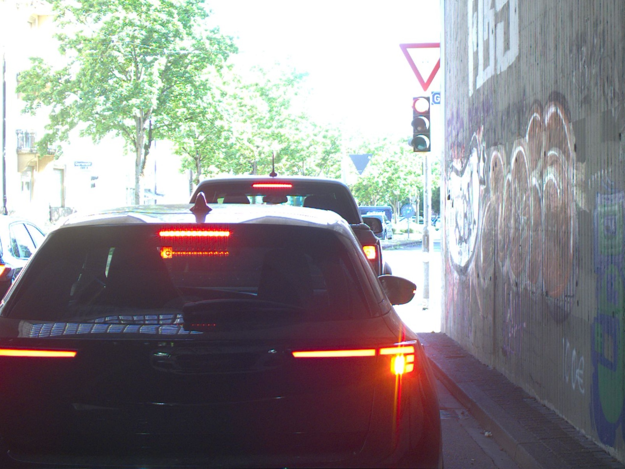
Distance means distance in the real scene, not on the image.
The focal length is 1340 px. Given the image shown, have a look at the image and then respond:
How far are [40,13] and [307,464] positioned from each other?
59.8 m

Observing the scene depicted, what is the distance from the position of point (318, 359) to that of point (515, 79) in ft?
24.2

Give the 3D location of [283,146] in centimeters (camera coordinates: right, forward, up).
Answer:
(-168, 7803, 508)

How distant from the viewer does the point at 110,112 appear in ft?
191

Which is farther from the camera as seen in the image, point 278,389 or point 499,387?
point 499,387

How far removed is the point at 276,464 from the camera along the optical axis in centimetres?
440

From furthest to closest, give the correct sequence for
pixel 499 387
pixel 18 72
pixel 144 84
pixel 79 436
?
pixel 18 72 → pixel 144 84 → pixel 499 387 → pixel 79 436

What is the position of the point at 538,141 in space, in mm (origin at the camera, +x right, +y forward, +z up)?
(1738, 10299, 713)

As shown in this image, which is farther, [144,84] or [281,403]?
[144,84]

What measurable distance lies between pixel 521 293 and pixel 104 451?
7103 millimetres

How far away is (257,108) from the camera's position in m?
67.7

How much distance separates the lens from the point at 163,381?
14.1 ft

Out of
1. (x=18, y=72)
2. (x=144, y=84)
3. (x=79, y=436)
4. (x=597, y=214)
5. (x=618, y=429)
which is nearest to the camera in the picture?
(x=79, y=436)

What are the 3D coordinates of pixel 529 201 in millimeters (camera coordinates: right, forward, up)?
(1739, 10722, 263)

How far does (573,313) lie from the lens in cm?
905

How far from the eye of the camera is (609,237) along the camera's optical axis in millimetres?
7968

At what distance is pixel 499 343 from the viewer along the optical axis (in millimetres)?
12247

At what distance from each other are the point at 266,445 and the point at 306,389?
0.99ft

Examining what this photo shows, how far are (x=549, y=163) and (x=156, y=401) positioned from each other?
6016 mm

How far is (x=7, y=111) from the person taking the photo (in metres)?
60.2

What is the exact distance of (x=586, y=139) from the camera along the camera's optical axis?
8541 millimetres

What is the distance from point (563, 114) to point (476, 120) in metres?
4.48
